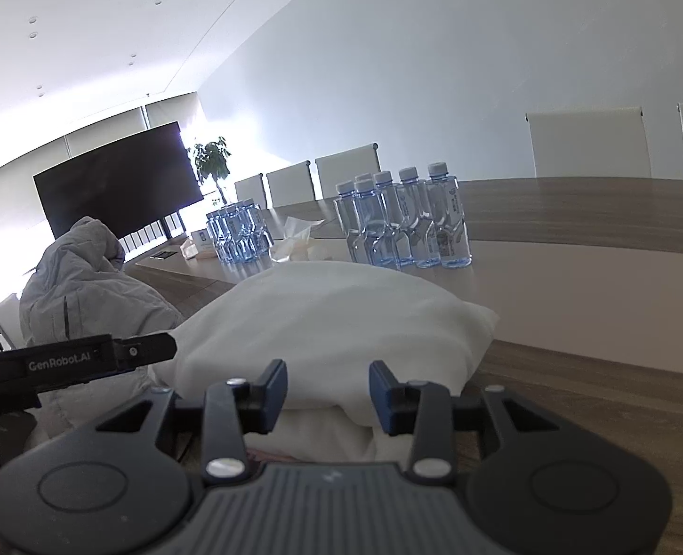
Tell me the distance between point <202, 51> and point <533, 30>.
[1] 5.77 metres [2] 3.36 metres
[2]
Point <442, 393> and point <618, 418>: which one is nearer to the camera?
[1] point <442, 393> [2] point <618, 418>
[1]
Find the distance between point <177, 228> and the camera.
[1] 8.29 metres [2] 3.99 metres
[2]
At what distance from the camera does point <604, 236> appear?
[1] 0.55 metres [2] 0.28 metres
[1]
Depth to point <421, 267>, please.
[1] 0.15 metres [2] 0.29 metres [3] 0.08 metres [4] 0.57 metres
[4]
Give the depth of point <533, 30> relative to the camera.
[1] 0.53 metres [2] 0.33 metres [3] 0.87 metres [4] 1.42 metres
[4]
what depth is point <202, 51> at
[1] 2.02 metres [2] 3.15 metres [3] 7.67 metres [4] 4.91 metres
[2]
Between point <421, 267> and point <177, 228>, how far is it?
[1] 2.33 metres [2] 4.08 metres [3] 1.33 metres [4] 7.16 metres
[2]
